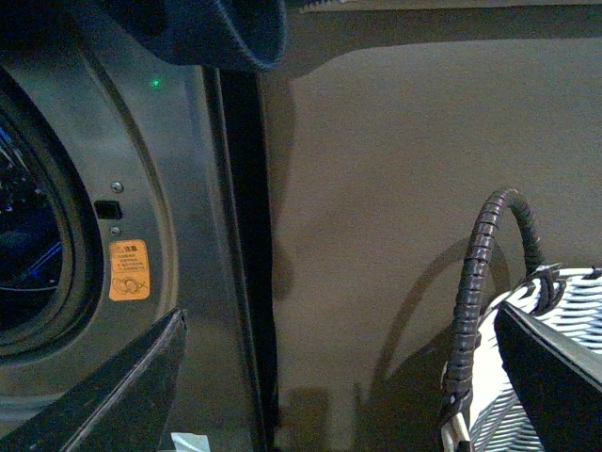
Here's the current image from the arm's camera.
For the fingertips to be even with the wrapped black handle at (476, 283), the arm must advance 0.055 m.
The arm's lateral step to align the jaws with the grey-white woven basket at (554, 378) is 0.046 m right.
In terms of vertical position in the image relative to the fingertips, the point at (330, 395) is further down.
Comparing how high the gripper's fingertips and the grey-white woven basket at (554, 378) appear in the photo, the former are higher.
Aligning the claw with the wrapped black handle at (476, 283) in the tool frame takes 0.069 m right and 0.033 m down.
